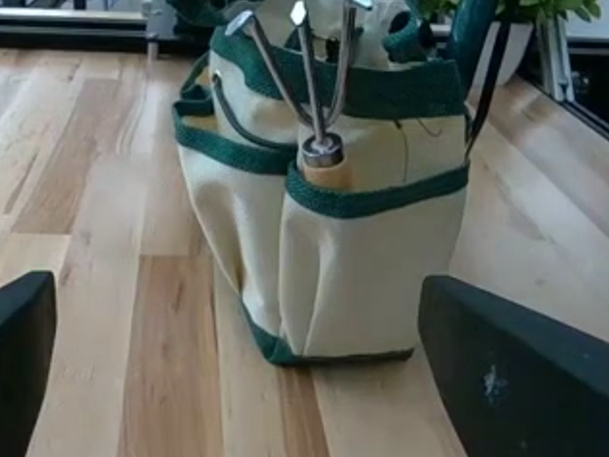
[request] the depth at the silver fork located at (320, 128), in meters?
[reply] 0.239 meters.
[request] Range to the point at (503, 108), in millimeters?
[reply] 699 millimeters.
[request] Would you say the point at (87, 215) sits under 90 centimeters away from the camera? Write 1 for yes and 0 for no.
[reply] 1
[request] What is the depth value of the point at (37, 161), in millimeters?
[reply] 476 millimeters.
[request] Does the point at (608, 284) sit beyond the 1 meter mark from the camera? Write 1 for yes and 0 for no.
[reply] 0
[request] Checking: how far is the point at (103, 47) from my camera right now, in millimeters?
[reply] 734 millimeters.
